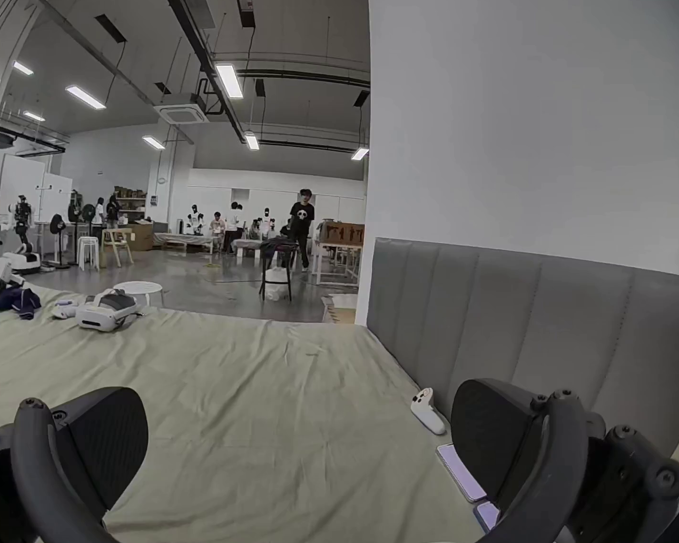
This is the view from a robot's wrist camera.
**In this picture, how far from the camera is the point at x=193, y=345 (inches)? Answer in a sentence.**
The range from the camera to the point at x=193, y=345 is 28.9 inches.

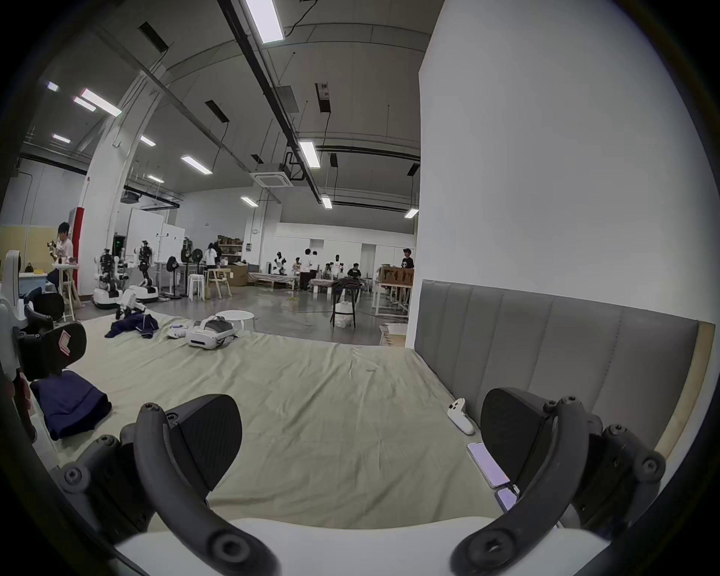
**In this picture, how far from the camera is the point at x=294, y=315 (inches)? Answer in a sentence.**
The range from the camera to the point at x=294, y=315 is 150.9 inches.

